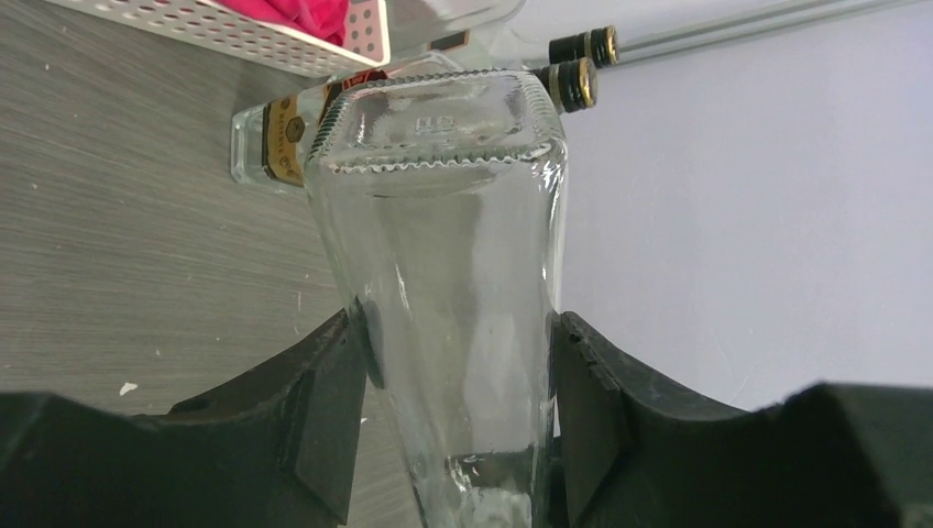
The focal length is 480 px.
[request] How far must I translate sideways so my jaws align with the bottle at column 436, row 167?
[reply] 0.003 m left
